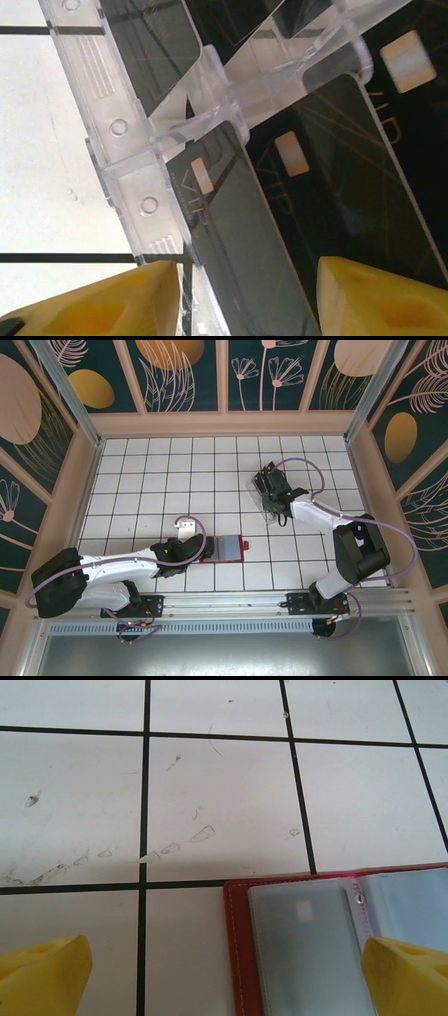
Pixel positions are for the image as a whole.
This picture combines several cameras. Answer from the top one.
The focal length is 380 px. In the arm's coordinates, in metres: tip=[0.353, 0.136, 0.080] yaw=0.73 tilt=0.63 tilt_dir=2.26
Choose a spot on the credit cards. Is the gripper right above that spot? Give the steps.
Credit cards: at (353, 165)
Going straight down, the gripper lands at: (240, 247)
Gap right in the image ≈ 0.024 m
Gap up in the image ≈ 0.027 m
Image right, in the arm's axes = (cos(yaw), sin(yaw)) = (cos(0.73), sin(0.73)) = (0.745, 0.667)
Image up, in the arm's axes = (-sin(yaw), cos(yaw)) = (-0.667, 0.745)
Move = gap right × image right + gap up × image up = 0.024 × (0.745, 0.667) + 0.027 × (-0.667, 0.745) = (0.000, 0.036) m
Target = tip + move = (0.353, 0.136) + (0.000, 0.036) = (0.353, 0.172) m
Distance to move = √(0.000² + 0.036²) = 0.036 m
Lined up (within 0.02 m)? 0.036 ≥ 0.02, so no
